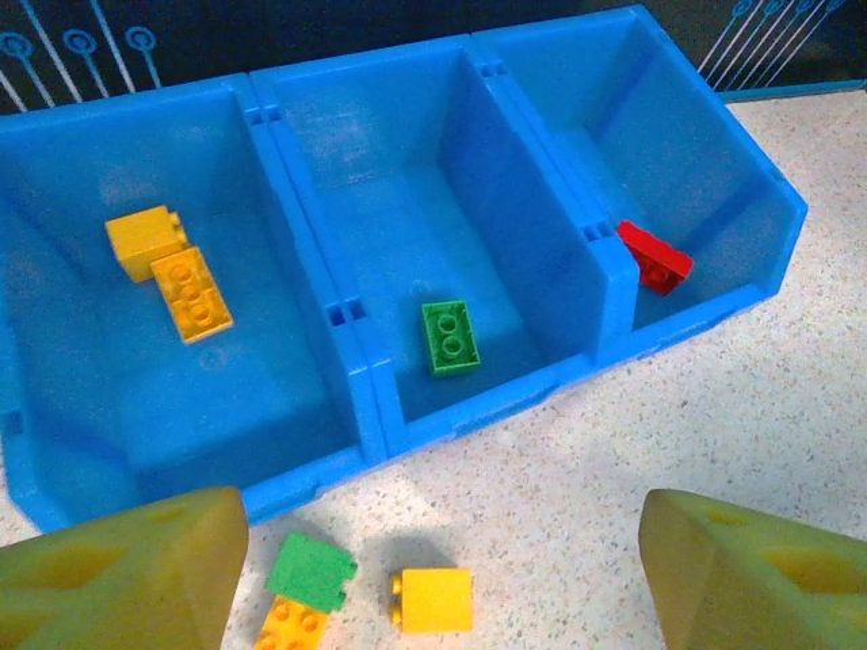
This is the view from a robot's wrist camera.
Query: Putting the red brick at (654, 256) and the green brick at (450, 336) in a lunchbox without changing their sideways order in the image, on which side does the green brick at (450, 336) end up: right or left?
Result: Left.
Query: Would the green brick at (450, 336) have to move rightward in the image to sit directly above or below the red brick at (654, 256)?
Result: Yes.
